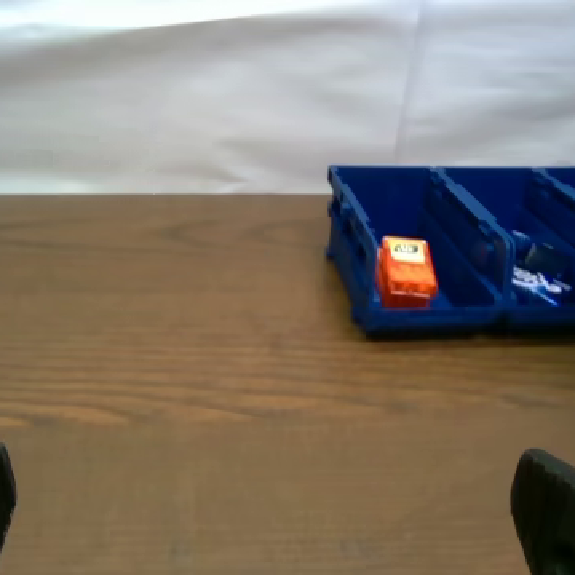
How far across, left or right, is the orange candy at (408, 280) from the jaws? Just about 9.6 cm right.
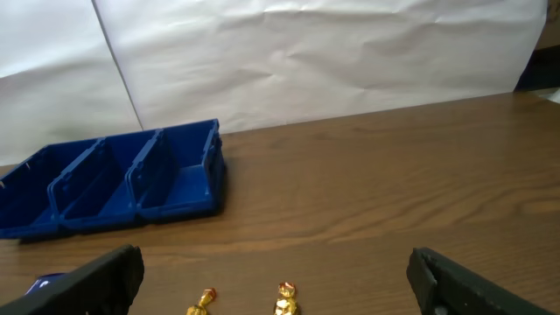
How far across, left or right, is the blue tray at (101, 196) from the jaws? Just about 27.7 cm left.
